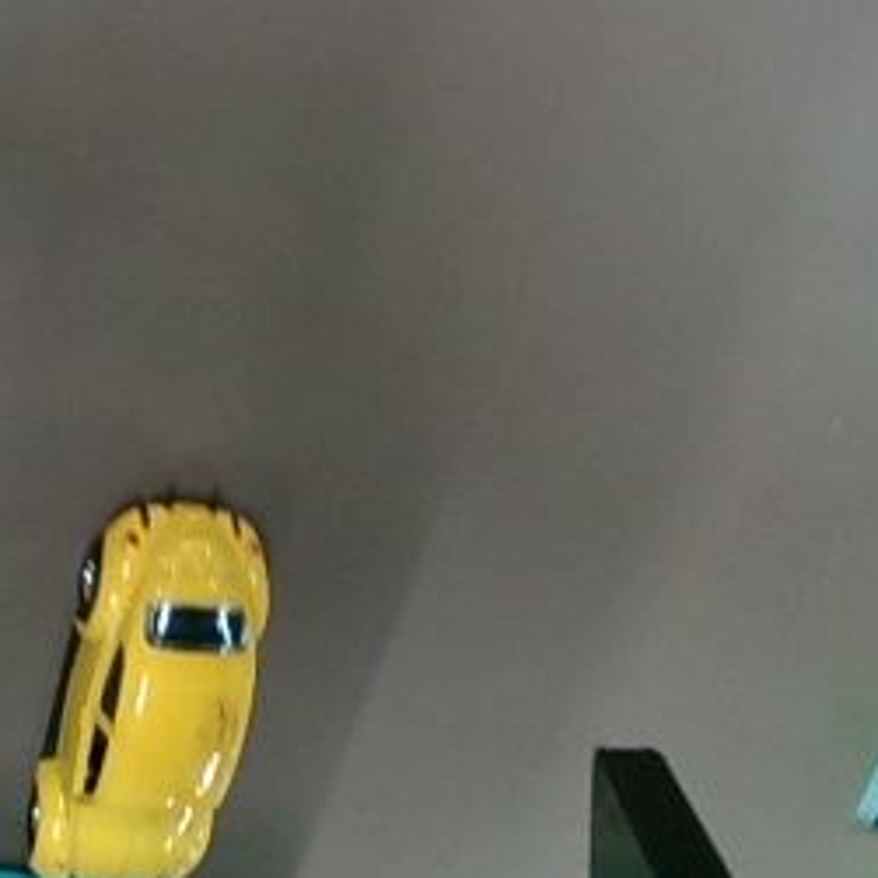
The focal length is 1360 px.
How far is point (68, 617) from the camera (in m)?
0.350
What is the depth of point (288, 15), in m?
0.324
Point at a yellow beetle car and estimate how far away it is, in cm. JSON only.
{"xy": [173, 589], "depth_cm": 33.2}
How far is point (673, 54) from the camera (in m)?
0.361
